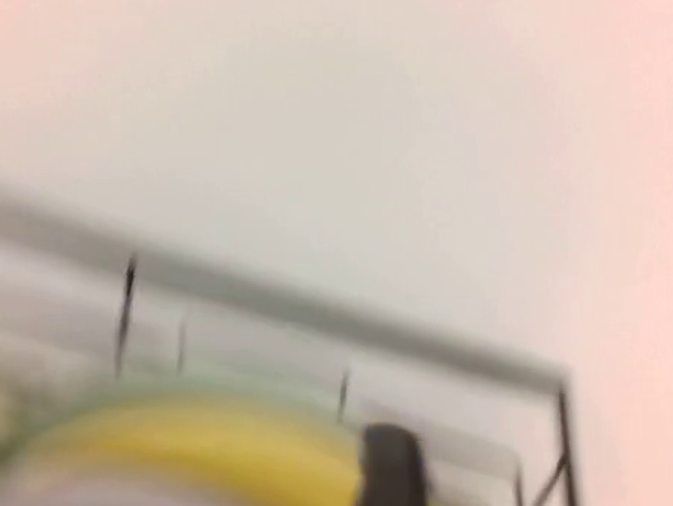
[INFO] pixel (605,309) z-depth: 37.2 centimetres
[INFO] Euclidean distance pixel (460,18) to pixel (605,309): 15.0 centimetres
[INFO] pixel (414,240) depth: 35.8 centimetres
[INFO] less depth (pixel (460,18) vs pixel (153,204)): pixel (460,18)
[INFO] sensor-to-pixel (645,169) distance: 31.6 centimetres
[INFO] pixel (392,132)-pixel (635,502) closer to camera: pixel (392,132)
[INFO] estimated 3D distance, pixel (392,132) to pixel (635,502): 26.5 centimetres
